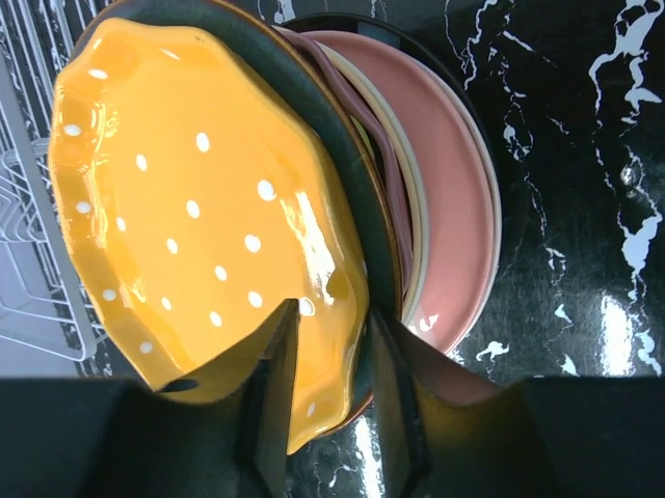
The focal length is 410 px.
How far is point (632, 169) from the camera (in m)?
0.19
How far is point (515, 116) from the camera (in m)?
0.21
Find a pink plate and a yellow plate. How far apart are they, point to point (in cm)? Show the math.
Pink plate: at (462, 232), depth ≈ 19.5 cm
Yellow plate: at (202, 201), depth ≈ 17.8 cm
Offset in the image plane ≈ 12.0 cm
Depth offset = 19.5 − 17.8 = 1.7 cm
Total distance = √(offset in the image plane² + depth offset²) = √(12.0² + 1.7²) = 12.1 cm
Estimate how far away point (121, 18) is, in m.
0.15
